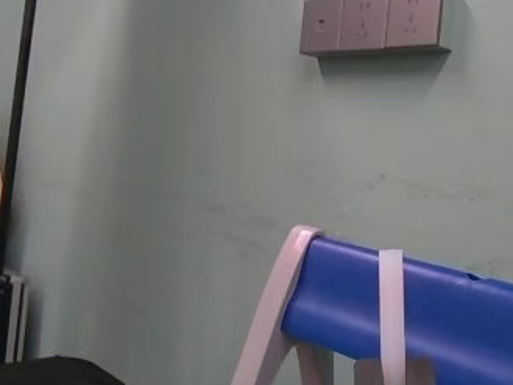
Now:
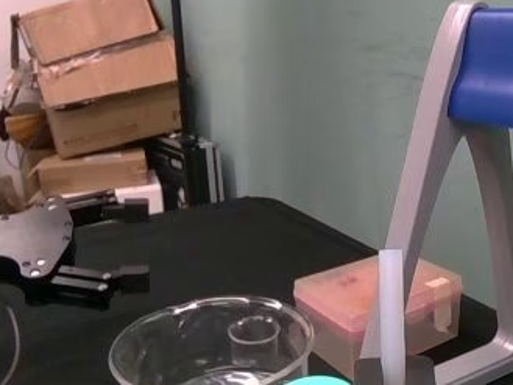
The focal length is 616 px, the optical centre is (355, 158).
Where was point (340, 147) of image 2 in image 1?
[166, 301]
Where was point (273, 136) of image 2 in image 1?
[94, 280]
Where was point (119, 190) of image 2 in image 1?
out of view
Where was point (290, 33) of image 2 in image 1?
[131, 179]
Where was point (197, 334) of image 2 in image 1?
out of view
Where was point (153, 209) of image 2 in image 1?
out of view
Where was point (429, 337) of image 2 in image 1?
out of view
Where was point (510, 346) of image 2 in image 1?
out of view
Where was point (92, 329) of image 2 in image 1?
out of view
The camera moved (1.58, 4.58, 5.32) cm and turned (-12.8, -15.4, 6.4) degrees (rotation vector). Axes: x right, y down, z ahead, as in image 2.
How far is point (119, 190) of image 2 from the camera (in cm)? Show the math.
In image 1: out of view, so can't triangulate
Estimated depth: about 173.8 cm
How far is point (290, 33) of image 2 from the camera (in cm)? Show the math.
In image 1: (131, 179)
Lens distortion: small
With the camera's turn undone = (131, 179) rotated by (12.8, 15.4, -6.4) degrees = (300, 57)
Shift in y = 57 - 33 = 24 px
Pixels from centre = 57 - 158 = -101 px
Depth = (focal length * move down - pixels from centre * move ahead) / shift = (616 * 4.58 - (-101) * 5.32) / 24 = (2821.28 - (-537.32)) / 24 = 3358.6 / 24 = 139.9 cm
